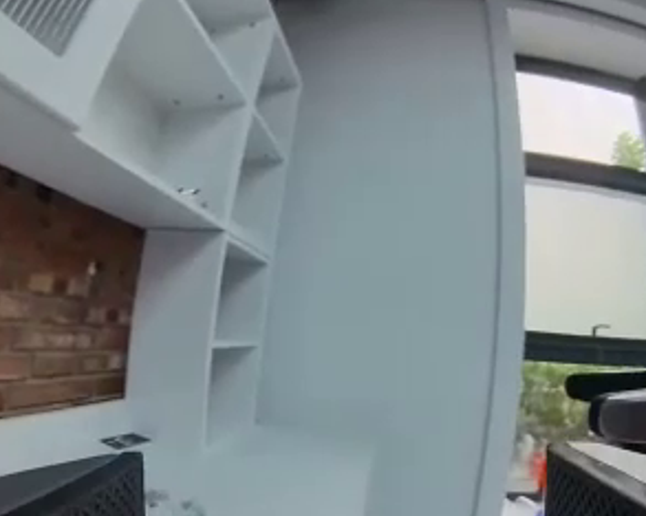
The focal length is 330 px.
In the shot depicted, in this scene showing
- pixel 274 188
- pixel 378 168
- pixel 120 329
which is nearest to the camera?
pixel 120 329

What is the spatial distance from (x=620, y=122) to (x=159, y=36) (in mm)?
2069

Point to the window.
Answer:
(600,256)

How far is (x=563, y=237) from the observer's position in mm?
1282

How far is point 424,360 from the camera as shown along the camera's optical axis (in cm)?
101.3

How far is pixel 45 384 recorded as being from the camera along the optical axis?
58.3 centimetres

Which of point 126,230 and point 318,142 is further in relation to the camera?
point 318,142

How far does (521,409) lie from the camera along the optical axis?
117.4 centimetres

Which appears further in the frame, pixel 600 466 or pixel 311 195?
pixel 311 195

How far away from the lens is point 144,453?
595mm

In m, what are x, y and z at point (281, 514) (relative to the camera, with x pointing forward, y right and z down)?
(0.459, -0.076, 0.422)

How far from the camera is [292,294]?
112.8 centimetres

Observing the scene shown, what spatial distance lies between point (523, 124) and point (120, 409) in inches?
75.90

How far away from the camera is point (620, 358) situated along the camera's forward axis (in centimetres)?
110.1

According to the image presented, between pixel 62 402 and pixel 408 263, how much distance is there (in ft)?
3.454

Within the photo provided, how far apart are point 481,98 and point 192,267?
1.239m

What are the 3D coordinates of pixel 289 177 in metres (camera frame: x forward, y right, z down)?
(1.237, -0.124, -0.301)

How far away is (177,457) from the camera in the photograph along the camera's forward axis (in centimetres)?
61.0
